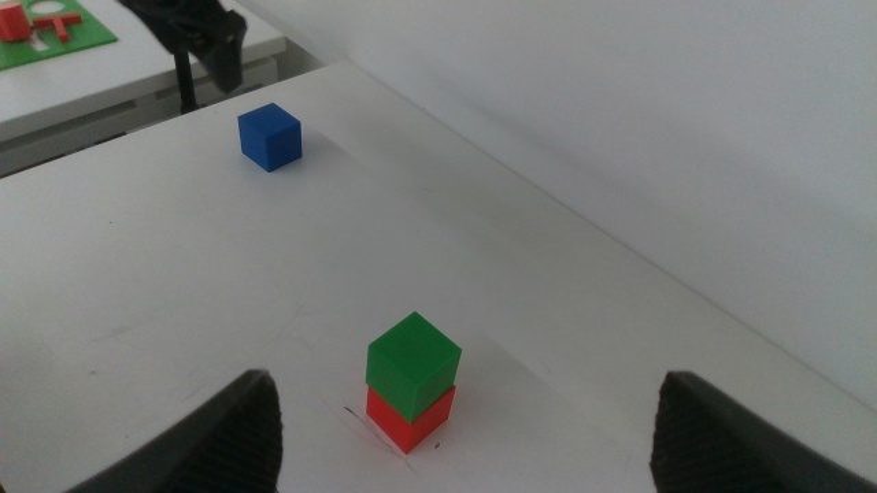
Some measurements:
The distance separating the green cube from the fingertips is 32.4 cm.
